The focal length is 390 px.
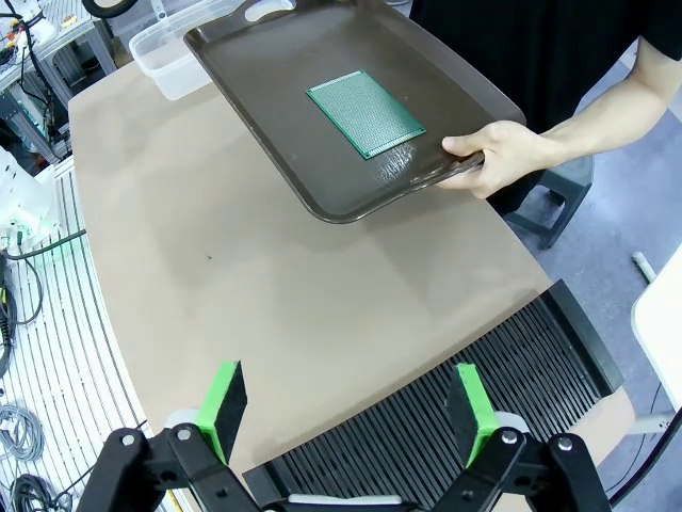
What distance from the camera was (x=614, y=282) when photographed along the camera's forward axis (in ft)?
4.553

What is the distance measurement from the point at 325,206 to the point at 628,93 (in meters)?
0.428

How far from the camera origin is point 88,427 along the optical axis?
56.0 centimetres

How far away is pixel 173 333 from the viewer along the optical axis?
1.640 ft

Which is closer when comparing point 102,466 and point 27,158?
point 102,466

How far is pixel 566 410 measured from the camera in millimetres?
427

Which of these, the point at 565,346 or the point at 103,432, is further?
the point at 103,432

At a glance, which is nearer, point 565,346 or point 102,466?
point 102,466

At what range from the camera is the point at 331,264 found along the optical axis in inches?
21.18

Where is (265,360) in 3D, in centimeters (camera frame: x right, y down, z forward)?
(-9.9, 12.3, 48.6)

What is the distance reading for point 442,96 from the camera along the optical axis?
1.462 ft

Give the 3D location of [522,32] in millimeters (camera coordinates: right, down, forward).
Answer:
(254, -327, 427)

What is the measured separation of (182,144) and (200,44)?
203 millimetres

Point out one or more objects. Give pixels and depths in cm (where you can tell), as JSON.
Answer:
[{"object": "tray", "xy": [266, 64], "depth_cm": 46.1}, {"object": "black rack", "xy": [448, 427]}, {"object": "clear plastic box", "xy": [171, 54]}]

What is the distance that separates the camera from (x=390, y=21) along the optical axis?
502 mm

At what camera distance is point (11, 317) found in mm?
630

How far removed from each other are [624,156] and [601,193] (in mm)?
415

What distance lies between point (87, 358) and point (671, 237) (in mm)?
2392
